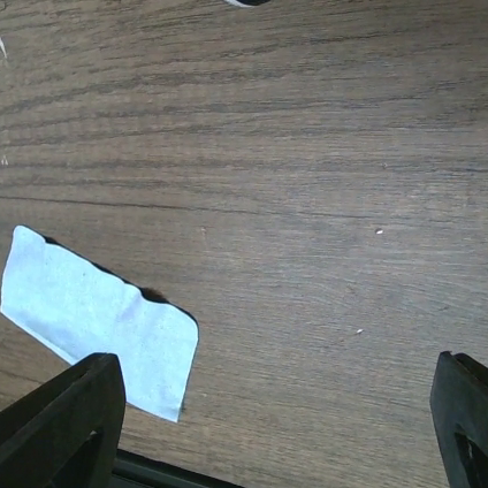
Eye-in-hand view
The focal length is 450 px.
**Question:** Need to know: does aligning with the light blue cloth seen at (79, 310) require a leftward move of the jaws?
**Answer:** Yes

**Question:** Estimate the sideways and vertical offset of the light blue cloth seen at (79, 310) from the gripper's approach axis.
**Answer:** 0.119 m to the left, 0.094 m down

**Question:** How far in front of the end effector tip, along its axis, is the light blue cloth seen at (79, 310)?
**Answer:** 0.149 m

